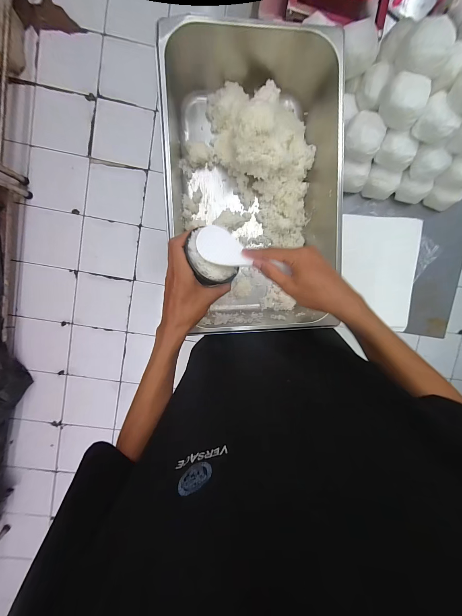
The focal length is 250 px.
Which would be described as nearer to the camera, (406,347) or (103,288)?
(406,347)

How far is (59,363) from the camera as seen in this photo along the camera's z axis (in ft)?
4.620

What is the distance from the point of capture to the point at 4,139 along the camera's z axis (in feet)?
3.941

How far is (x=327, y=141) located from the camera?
18.95 inches

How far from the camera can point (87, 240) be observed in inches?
52.91

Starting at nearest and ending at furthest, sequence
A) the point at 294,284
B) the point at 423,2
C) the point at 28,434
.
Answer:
the point at 294,284 < the point at 423,2 < the point at 28,434

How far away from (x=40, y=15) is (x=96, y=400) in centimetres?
200.3

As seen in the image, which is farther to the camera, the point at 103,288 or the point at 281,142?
the point at 103,288

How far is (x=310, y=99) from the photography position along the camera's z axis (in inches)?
20.66

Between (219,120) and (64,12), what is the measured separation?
151.0cm

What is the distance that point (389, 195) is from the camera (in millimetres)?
581

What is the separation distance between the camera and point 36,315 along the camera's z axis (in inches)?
52.48

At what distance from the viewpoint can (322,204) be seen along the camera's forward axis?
50.6 centimetres

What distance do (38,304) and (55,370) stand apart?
38.0cm

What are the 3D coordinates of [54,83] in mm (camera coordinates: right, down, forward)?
(-888, -1129, 1244)

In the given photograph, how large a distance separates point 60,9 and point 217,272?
1.867 m

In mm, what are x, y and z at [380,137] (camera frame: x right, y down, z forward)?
(305, -348, 505)

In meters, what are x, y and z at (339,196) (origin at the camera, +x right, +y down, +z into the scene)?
(0.198, -0.204, 0.454)

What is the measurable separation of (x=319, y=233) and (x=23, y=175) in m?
1.545

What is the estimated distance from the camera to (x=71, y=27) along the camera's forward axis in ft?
4.048

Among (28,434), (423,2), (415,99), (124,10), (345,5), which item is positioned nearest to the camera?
(415,99)

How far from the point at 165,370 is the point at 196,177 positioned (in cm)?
43.3

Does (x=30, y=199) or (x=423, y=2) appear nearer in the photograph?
(x=423, y=2)
